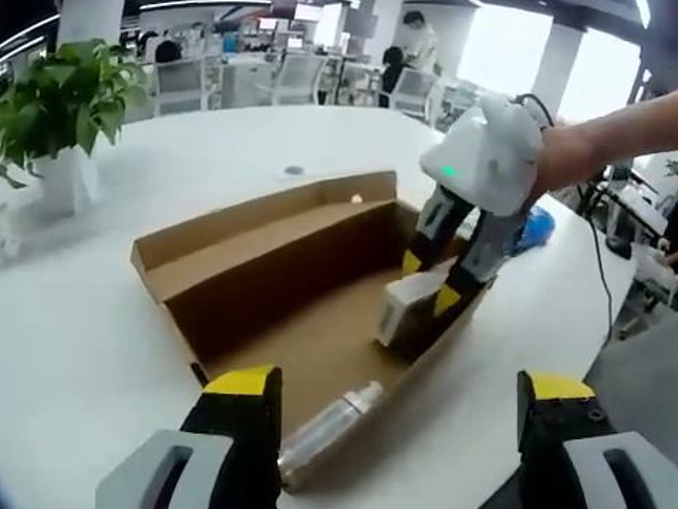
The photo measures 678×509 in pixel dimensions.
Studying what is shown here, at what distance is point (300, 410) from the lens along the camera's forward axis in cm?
23.5

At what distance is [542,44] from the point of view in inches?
125.90

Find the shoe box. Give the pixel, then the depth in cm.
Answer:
(266, 250), 26.3 cm

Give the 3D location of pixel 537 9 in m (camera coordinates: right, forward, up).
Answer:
(3.062, 2.903, 4.155)

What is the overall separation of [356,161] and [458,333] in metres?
0.478

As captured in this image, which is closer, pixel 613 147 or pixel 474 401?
pixel 613 147

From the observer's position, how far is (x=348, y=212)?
340 mm

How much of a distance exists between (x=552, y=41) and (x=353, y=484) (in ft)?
18.667

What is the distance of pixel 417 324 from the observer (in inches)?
10.75

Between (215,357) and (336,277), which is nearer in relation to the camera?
(215,357)

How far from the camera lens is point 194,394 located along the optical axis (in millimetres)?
230

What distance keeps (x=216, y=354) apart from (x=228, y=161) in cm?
45.9

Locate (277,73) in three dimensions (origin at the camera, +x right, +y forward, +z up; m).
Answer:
(-0.591, 2.233, 1.535)

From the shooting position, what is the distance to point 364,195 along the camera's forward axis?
409 millimetres

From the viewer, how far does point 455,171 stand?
0.177 meters

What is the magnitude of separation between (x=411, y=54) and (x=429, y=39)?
0.959ft

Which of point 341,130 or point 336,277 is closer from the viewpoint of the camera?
point 336,277

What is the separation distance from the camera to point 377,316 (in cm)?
32.7
